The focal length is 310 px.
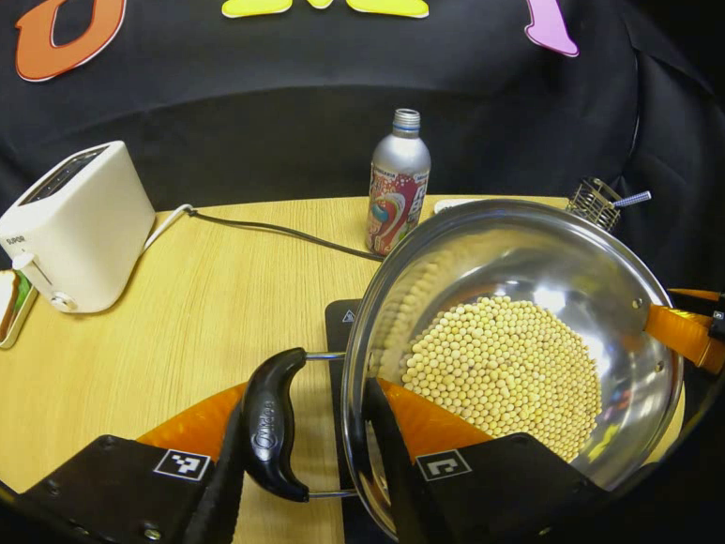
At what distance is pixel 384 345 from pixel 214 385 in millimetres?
164

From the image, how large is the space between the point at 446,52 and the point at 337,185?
356mm

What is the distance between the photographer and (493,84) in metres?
0.423

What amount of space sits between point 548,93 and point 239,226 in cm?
68.0

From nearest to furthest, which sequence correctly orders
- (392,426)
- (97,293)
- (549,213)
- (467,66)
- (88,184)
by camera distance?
1. (392,426)
2. (549,213)
3. (88,184)
4. (97,293)
5. (467,66)

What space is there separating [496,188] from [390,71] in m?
0.368

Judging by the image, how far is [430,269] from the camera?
7.26 inches

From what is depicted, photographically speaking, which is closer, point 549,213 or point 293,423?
point 293,423

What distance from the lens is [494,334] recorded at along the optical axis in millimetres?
196

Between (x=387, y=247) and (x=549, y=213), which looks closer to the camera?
(x=549, y=213)

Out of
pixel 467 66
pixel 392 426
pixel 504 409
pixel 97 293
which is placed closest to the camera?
pixel 392 426

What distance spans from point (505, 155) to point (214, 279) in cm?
60.3

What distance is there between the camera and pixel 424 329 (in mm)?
197

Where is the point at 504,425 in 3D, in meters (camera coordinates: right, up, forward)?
(0.095, -0.112, 0.155)

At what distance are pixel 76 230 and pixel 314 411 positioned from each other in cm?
29.9

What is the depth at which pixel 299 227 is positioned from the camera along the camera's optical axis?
386mm

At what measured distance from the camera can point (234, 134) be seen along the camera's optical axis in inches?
16.53

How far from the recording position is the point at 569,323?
7.98 inches

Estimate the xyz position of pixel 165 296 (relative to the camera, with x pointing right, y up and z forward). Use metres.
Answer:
(-0.220, -0.035, 0.284)

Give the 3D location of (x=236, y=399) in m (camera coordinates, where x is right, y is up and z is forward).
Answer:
(-0.053, -0.064, 0.112)

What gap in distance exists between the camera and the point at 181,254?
0.334 m

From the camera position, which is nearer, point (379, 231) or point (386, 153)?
point (386, 153)

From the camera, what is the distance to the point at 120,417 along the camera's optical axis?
17.5cm
